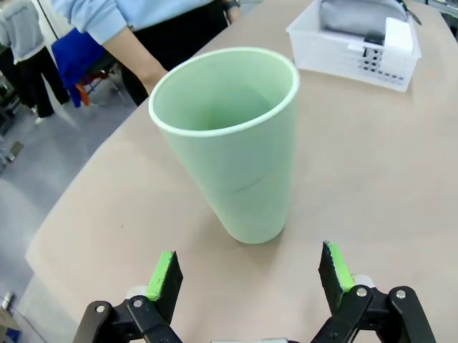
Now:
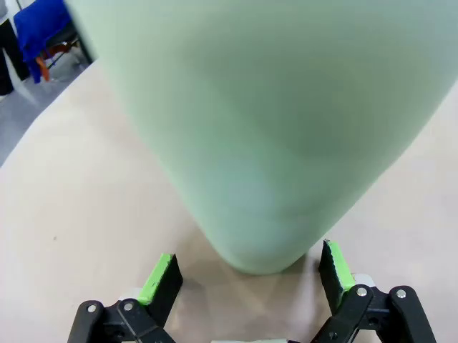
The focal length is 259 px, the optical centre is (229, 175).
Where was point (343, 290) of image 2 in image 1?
on the gripper
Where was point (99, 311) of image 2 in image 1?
on the gripper
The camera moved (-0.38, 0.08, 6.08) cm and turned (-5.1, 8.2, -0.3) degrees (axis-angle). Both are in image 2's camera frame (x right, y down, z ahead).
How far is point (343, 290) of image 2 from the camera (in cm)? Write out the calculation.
In image 1: it moves with the camera, so can't triangulate
Estimated depth ≈ 9.5 cm
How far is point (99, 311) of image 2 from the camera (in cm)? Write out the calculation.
In image 1: it moves with the camera, so can't triangulate
Estimated depth ≈ 8.2 cm
